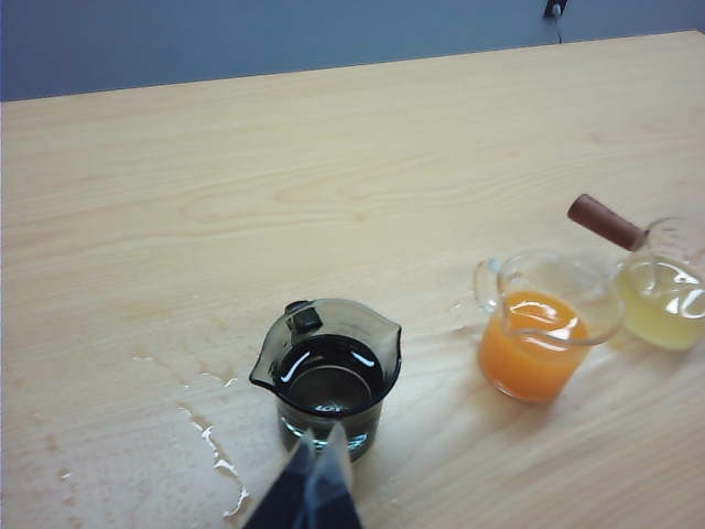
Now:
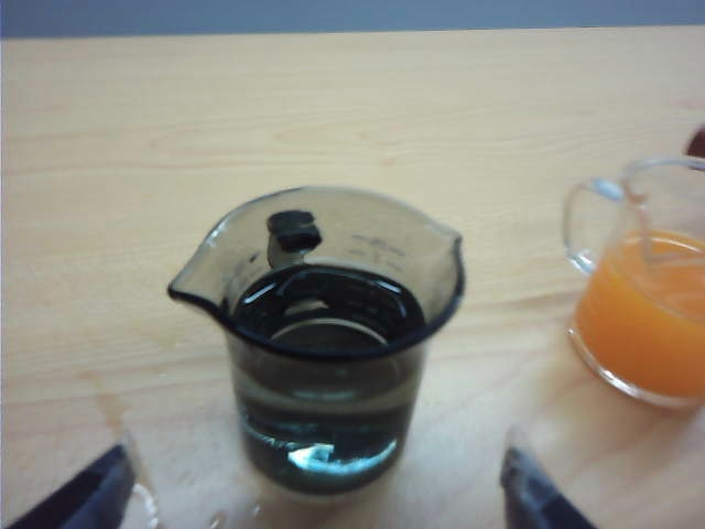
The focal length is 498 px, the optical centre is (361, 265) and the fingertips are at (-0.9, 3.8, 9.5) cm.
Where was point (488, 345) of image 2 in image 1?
[426, 366]
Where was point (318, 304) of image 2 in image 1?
[321, 359]
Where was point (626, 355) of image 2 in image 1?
[504, 374]
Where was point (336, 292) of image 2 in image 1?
[331, 352]
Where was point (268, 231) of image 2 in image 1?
[292, 325]
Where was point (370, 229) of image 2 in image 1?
[350, 320]
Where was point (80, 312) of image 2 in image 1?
[167, 362]
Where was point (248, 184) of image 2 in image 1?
[258, 245]
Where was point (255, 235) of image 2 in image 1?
[285, 333]
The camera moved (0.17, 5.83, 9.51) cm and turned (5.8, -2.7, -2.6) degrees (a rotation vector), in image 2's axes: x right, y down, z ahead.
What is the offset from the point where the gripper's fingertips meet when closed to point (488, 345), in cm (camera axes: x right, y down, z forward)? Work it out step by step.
In image 1: (426, 366)
Lens distortion: small
Corrected for the turn = (426, 366) rotated by (-5.8, 2.7, 2.6) degrees = (446, 424)
Shift in y = 424 − 345 = 79 px
Pixels from centre = 424 − 265 = 159 px
Depth = (focal length × move down − pixels from centre × move ahead) ÷ shift = (498 × 5.83 − 159 × 9.51) ÷ 79 = (2903.34 − 1512.09) ÷ 79 = 1391.25 ÷ 79 = 17.6 cm
Right of the camera = (x − centre x) × depth ÷ focal length = (488 − 361) × 17.6 ÷ 498 = 4.5 cm
Down from the camera = (y − centre y) × depth ÷ focal length = (345 − 265) × 17.6 ÷ 498 = 2.8 cm
From the fingertips = (right, down, depth) − fingertips = (4.5, 2.8, 17.6) − (-0.9, 3.8, 9.5) = (5.4, -1.0, 8.1) cm
Between the fingers? no
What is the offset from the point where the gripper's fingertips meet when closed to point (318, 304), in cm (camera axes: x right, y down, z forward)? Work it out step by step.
In image 1: (321, 359)
Lens distortion: small
Corrected for the turn = (321, 359) rotated by (-5.8, 2.7, 2.6) degrees = (338, 411)
Shift in y = 411 − 304 = 107 px
Pixels from centre = 411 − 265 = 146 px
Depth = (focal length × move down − pixels from centre × move ahead) ÷ shift = (498 × 5.83 − 146 × 9.51) ÷ 107 = (2903.34 − 1388.46) ÷ 107 = 1514.88 ÷ 107 = 14.2 cm
Right of the camera = (x − centre x) × depth ÷ focal length = (318 − 361) × 14.2 ÷ 498 = -1.2 cm
Down from the camera = (y − centre y) × depth ÷ focal length = (304 − 265) × 14.2 ÷ 498 = 1.1 cm
From the fingertips = (right, down, depth) − fingertips = (-1.2, 1.1, 14.2) − (-0.9, 3.8, 9.5) = (-0.3, -2.7, 4.7) cm
Between the fingers? no
